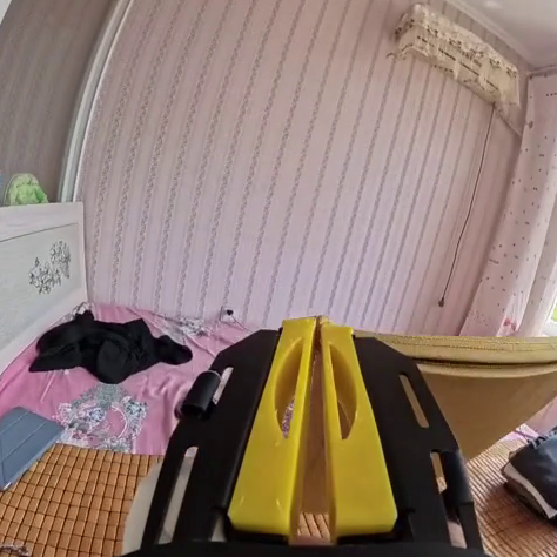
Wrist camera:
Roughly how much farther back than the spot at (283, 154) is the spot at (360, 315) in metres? 0.3
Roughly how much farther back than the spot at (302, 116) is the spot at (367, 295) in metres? 0.3
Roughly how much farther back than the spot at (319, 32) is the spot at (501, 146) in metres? 0.4
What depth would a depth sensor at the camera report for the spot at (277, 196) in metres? 1.9
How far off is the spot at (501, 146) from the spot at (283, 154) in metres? 1.7
